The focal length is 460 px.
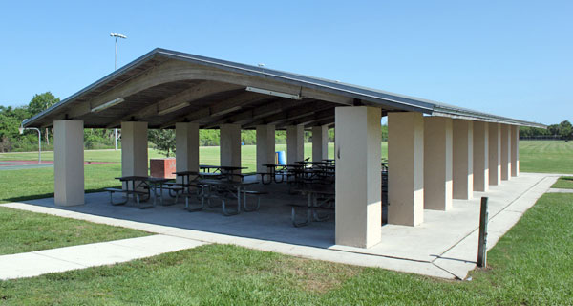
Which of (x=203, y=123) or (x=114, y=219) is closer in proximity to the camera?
(x=114, y=219)

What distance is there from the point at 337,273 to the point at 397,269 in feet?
2.75

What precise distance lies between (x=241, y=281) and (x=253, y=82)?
393cm

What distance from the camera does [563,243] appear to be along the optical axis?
282 inches

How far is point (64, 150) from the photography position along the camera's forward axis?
12133 millimetres

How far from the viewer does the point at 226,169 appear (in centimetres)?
1627

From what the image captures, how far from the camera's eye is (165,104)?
39.8ft

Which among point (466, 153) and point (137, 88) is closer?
point (137, 88)

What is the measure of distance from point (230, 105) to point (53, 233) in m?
6.07

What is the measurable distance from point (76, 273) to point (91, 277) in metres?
0.24

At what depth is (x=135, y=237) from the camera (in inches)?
320

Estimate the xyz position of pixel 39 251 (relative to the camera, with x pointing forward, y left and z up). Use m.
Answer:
(7.00, 3.74, -1.48)

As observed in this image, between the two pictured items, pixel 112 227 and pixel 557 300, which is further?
pixel 112 227

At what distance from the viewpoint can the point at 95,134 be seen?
7481 cm

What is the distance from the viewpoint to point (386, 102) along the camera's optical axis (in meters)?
6.59

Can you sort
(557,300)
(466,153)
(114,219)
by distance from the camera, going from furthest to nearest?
1. (466,153)
2. (114,219)
3. (557,300)

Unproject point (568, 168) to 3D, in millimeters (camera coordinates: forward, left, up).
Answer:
(26562, -16194, -904)

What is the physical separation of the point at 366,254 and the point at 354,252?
0.19 m

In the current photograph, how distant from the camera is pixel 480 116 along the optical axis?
997 centimetres

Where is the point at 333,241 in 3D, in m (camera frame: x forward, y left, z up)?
(7.75, -0.79, -1.48)

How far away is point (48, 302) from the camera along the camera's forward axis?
466 cm

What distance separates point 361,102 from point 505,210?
5.67m

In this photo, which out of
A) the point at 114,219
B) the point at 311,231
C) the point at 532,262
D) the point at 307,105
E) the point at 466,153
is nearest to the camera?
the point at 532,262
